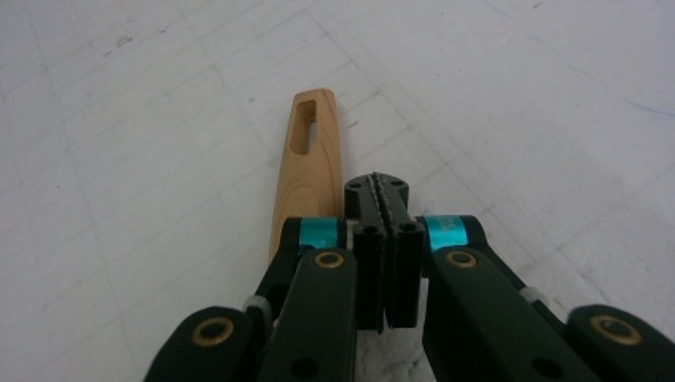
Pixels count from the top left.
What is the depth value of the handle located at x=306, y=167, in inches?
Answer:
3.9 in
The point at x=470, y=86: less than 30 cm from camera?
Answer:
Yes
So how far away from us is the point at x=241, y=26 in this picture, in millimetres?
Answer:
157 mm
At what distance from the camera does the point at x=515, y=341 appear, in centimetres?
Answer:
5.1 cm
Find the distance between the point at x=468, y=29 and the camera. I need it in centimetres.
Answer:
13.7 cm
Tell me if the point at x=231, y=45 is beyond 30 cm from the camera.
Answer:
No
